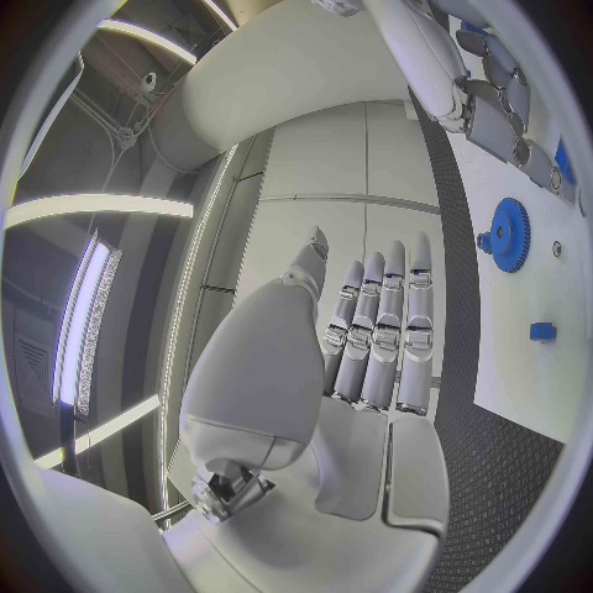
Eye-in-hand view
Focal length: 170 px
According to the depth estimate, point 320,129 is 1.13 m from the camera.
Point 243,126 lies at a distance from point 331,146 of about 0.81 m.
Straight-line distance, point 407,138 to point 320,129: 0.69 m.
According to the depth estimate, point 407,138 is 0.86 m from the camera.
